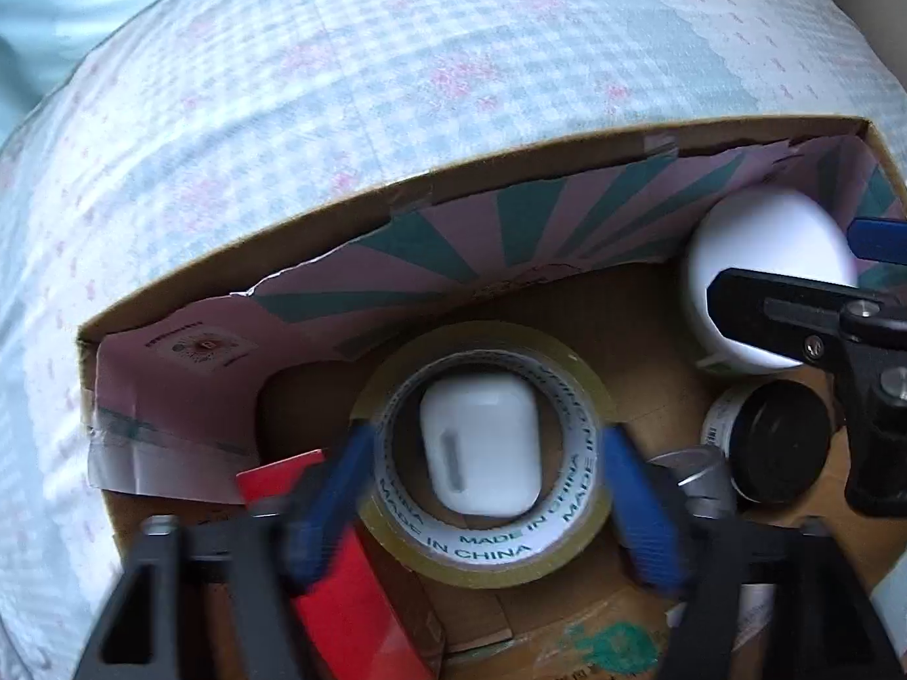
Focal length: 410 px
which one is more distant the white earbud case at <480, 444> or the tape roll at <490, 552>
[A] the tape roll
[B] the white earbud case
[B]
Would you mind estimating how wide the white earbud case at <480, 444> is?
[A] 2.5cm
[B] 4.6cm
[B]
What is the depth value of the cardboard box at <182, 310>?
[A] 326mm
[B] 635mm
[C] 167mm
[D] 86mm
[D]
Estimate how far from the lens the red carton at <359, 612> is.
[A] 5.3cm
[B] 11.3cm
[B]
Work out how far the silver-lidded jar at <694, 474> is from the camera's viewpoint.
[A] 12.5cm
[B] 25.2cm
[A]
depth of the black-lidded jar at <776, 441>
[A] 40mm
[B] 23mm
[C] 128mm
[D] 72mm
[C]
